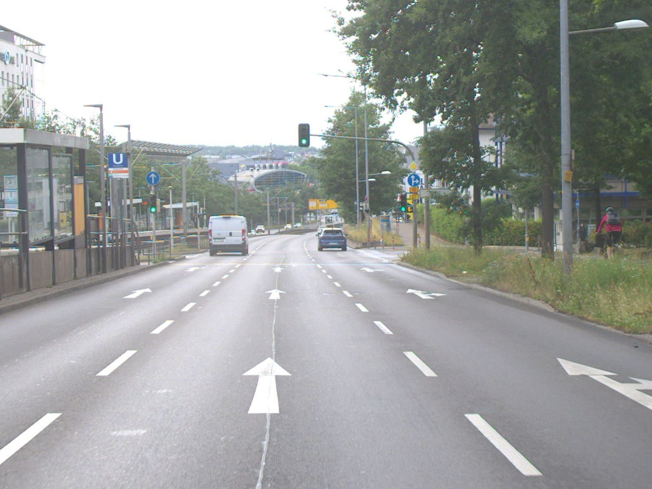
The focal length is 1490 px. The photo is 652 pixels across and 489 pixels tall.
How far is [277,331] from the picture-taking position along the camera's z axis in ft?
69.4

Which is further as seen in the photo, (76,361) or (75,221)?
(75,221)

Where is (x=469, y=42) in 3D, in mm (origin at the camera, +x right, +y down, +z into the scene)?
(3738, -5231, 38855)

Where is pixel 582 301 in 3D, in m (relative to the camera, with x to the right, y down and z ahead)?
(4.52, 1.00, 26.47)

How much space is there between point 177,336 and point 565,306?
903cm

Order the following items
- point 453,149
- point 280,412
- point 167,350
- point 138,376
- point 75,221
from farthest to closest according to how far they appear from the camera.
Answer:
point 453,149, point 75,221, point 167,350, point 138,376, point 280,412

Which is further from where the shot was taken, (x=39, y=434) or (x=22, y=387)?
(x=22, y=387)

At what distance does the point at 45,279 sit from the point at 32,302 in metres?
5.04

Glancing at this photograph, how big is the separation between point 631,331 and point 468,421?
10132 millimetres

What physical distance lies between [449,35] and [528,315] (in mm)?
11502

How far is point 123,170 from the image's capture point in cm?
5304

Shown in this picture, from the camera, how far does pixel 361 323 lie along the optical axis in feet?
76.7

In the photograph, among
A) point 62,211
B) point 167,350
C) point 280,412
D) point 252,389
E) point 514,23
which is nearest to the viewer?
point 280,412

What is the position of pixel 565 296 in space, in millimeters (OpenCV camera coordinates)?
(4399, 947, 27492)

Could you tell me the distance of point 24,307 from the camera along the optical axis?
26346 millimetres

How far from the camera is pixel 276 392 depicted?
1360 centimetres

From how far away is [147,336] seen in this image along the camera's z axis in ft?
66.4

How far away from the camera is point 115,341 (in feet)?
63.3

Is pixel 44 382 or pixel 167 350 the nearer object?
pixel 44 382

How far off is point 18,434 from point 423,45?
25375 millimetres

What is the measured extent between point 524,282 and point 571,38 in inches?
212

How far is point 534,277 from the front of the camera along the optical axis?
33732 millimetres

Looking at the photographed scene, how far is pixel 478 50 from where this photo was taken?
36578 millimetres
